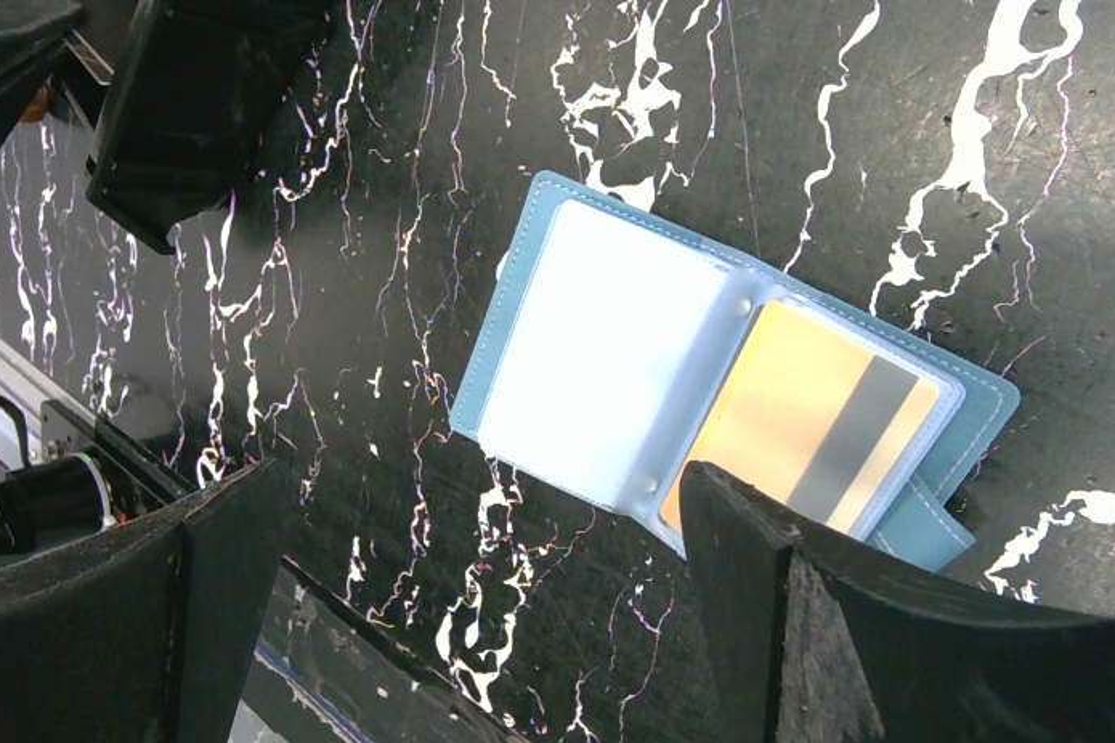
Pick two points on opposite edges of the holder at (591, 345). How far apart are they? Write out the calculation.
Physical size: about 15.5 cm
Edge pixels: (488, 310), (945, 502)
Size in pixels = sqrt((945 - 488)^2 + (502 - 310)^2) = 496 px
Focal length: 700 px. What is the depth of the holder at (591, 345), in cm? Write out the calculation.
Depth = focal length * physical size / size in pixels = 700 * 15.5 / 496 = 21.9 cm
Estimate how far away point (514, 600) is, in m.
0.307
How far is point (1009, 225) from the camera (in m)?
0.182
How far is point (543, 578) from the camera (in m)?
0.295
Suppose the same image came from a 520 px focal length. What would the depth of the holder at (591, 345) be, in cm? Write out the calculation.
Depth = focal length * physical size / size in pixels = 520 * 15.5 / 496 = 16.2 cm
